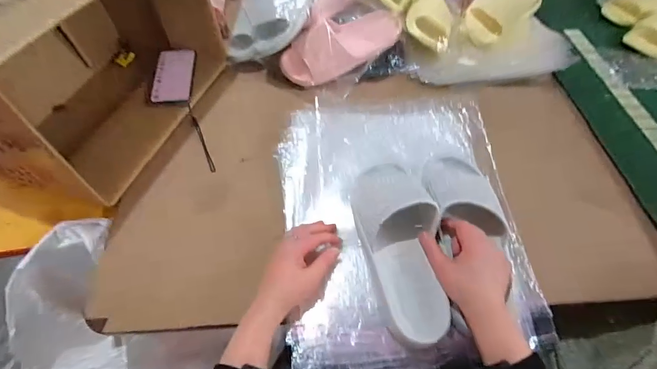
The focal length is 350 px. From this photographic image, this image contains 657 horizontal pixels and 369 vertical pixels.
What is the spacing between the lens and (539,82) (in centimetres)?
78.8

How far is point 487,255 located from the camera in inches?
18.34

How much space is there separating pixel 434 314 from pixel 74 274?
1.943 ft

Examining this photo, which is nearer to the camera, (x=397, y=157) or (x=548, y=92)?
(x=397, y=157)

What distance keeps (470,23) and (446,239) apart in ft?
1.88

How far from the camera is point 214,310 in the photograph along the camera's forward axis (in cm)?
55.3

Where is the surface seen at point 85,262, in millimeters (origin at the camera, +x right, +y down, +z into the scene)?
(-426, 136, 614)

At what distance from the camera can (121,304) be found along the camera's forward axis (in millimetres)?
487

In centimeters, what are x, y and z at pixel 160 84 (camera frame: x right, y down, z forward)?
(-33.5, -19.8, 70.1)

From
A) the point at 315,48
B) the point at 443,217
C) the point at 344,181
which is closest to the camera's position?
the point at 443,217

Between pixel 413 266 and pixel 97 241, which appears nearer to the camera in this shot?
pixel 413 266

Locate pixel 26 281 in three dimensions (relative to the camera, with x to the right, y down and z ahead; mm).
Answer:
(-467, 150, 542)

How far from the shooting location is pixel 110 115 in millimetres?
682

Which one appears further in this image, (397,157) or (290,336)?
(397,157)

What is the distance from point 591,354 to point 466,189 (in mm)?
290

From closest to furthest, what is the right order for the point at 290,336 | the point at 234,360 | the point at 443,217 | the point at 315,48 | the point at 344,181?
the point at 234,360 < the point at 290,336 < the point at 443,217 < the point at 344,181 < the point at 315,48

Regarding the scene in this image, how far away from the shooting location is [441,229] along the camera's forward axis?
0.51 metres

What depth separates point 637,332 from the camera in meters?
0.46

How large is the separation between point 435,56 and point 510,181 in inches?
13.36

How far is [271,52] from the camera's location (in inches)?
28.37

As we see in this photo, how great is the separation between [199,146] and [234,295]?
0.28 metres

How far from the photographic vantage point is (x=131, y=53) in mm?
824

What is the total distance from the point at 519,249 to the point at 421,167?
0.20m
